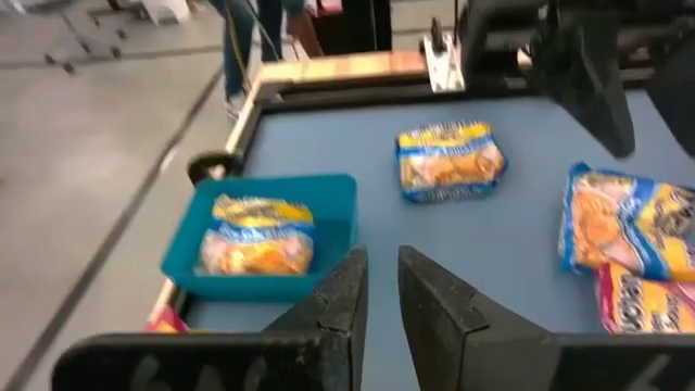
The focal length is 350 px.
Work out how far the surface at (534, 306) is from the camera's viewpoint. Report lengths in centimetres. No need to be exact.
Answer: 32 centimetres
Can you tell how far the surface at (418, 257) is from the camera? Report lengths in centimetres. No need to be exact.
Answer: 9 centimetres
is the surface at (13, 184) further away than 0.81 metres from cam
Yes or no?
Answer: yes
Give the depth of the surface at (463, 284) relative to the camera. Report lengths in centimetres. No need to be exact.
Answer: 8 centimetres
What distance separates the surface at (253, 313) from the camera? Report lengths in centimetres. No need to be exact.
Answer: 36 centimetres
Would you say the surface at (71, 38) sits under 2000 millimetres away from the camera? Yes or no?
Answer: no
